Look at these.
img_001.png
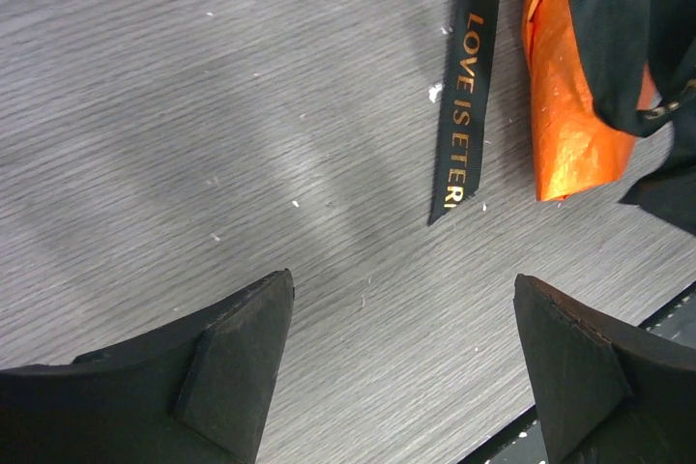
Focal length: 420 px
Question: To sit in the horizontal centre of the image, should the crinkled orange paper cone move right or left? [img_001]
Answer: Left

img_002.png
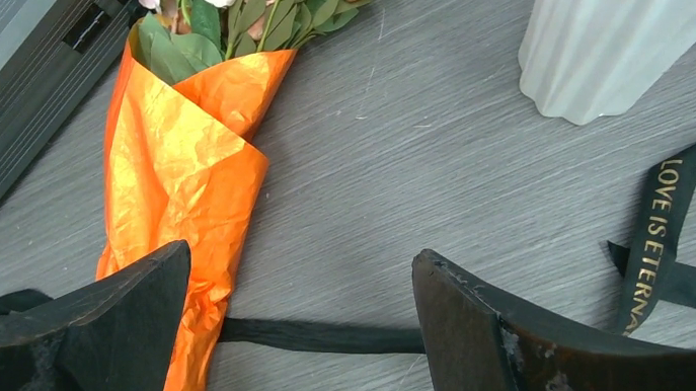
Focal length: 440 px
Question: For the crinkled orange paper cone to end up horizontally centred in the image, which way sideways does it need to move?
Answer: Right

